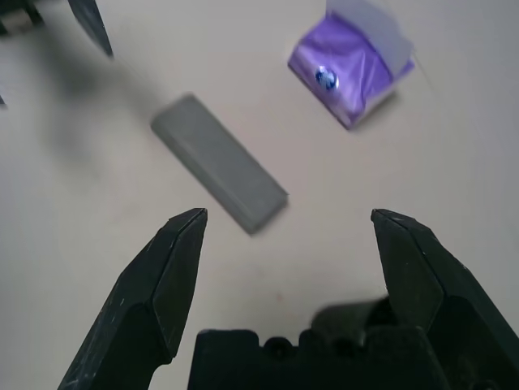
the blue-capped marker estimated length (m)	0.032
